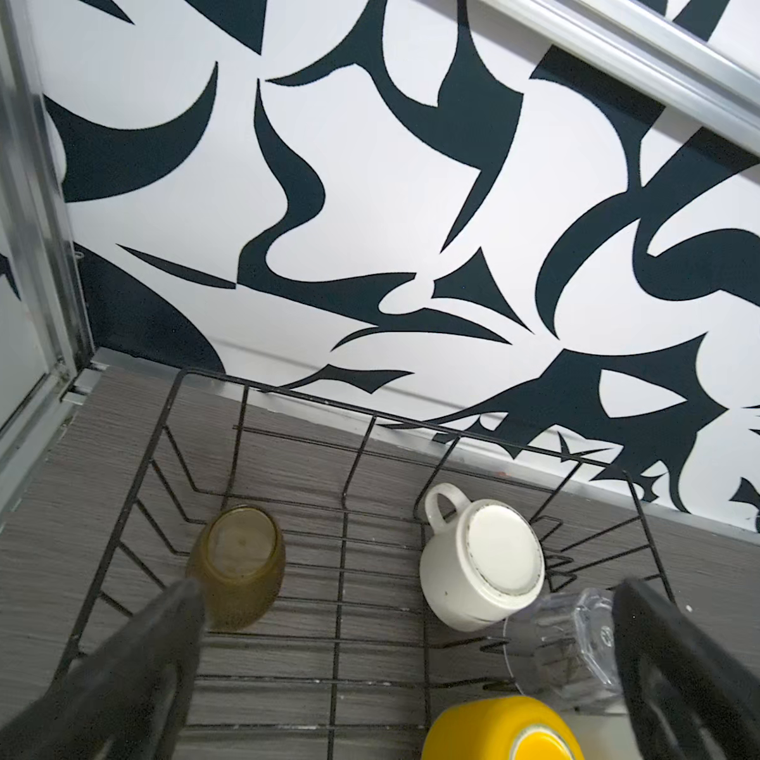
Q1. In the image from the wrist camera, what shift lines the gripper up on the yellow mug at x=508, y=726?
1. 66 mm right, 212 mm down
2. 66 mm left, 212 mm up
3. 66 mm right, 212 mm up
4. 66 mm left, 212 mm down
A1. 1. 66 mm right, 212 mm down

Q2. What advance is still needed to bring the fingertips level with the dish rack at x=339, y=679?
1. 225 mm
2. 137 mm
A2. 2. 137 mm

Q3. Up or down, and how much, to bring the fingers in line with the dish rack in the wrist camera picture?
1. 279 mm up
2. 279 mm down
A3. 2. 279 mm down

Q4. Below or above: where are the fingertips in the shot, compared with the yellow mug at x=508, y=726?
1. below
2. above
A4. 2. above

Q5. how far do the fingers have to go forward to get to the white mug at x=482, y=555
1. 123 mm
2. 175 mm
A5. 2. 175 mm

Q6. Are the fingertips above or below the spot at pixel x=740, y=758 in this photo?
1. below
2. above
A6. 2. above

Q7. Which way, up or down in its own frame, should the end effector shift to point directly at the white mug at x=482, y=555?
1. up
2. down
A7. 2. down

